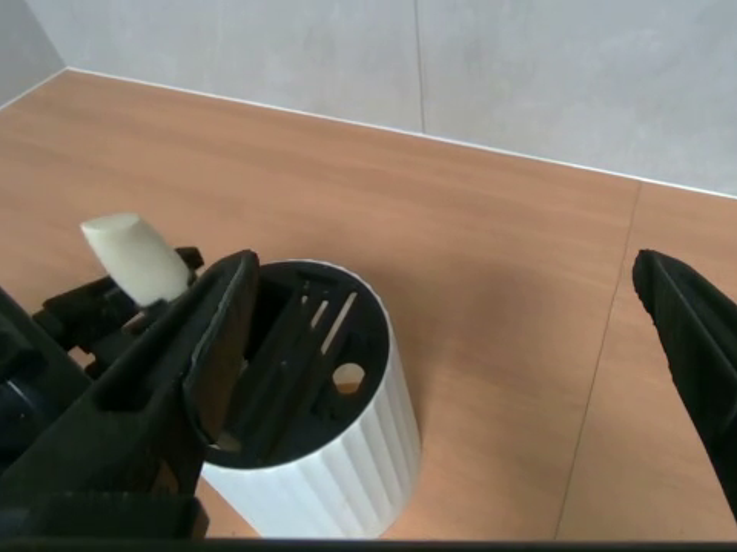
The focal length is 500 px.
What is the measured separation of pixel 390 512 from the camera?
38.5 centimetres

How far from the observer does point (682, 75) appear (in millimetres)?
517

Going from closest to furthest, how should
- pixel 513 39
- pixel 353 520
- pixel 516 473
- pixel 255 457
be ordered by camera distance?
pixel 255 457 < pixel 353 520 < pixel 516 473 < pixel 513 39

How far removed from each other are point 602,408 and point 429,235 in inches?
11.92

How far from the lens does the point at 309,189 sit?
0.751 meters

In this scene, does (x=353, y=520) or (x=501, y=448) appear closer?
(x=353, y=520)

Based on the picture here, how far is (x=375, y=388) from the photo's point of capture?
0.291 m

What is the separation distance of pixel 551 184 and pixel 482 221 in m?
0.112

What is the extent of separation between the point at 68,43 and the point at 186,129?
14.58 inches

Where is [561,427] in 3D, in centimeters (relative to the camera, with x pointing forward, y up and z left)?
(45.3, -14.2, -18.1)

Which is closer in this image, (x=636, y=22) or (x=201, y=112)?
(x=636, y=22)

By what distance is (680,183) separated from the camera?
0.604m

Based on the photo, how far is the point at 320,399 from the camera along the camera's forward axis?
0.949 ft

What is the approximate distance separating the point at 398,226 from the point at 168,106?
21.18 inches

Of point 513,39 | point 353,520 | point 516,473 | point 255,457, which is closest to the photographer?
point 255,457

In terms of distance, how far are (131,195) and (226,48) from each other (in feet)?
0.924

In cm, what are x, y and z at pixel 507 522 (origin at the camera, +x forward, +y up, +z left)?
(40.2, -20.3, -11.5)

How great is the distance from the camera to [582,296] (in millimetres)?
553

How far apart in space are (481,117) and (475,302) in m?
0.278

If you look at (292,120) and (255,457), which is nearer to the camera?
(255,457)

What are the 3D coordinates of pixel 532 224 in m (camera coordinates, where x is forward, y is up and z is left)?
(0.625, 0.066, -0.210)

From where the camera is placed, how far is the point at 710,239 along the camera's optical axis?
0.562 metres

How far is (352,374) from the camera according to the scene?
312 millimetres
